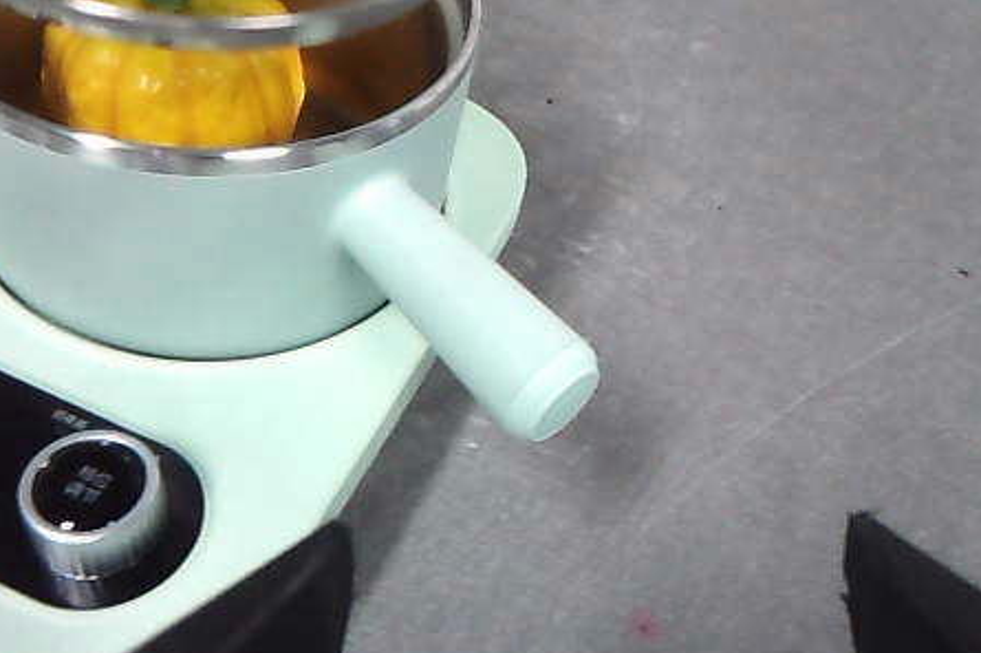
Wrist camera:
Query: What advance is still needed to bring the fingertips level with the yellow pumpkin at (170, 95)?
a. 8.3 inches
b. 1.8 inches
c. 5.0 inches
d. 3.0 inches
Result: a
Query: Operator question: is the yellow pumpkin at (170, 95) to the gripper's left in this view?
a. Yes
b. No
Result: a
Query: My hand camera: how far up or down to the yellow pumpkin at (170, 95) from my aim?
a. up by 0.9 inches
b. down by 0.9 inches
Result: a
